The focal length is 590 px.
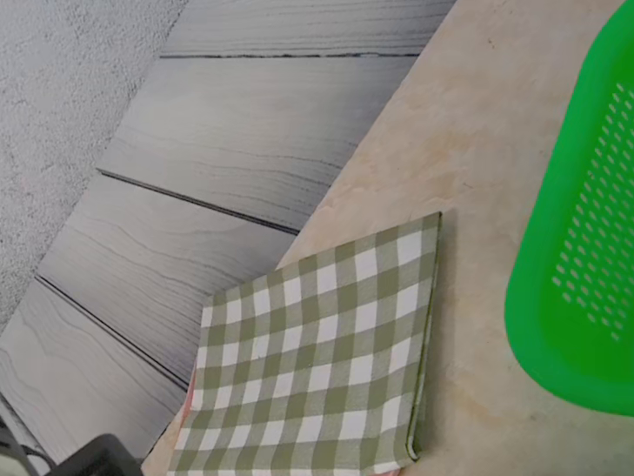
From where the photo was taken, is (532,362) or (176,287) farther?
(176,287)

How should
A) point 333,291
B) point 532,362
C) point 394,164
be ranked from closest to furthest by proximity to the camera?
point 532,362 → point 333,291 → point 394,164

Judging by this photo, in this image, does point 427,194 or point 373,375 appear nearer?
point 373,375

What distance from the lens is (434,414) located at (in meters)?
0.451

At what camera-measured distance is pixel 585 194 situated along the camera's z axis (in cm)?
37.0

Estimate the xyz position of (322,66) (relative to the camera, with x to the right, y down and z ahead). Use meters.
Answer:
(0.000, -0.172, 0.703)

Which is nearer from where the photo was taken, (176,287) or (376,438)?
(376,438)

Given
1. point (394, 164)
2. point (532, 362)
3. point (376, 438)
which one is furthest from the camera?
point (394, 164)

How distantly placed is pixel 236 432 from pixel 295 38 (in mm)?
400

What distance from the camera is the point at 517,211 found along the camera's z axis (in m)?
0.500

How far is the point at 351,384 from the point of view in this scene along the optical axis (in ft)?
1.655

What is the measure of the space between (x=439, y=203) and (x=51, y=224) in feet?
1.305

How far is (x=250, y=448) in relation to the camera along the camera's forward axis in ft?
1.744

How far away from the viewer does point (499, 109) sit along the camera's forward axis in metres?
0.571

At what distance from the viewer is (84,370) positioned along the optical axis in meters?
0.673

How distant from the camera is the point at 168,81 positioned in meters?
0.631

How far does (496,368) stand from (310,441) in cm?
16.4

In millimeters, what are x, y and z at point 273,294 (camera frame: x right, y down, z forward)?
(-49, 60, 624)

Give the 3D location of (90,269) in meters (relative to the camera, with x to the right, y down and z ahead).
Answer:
(-0.260, 0.035, 0.641)

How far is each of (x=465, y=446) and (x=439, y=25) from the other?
49.7 cm

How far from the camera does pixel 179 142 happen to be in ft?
2.137

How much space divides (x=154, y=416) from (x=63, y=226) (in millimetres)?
271

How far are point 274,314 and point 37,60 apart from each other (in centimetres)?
32.9
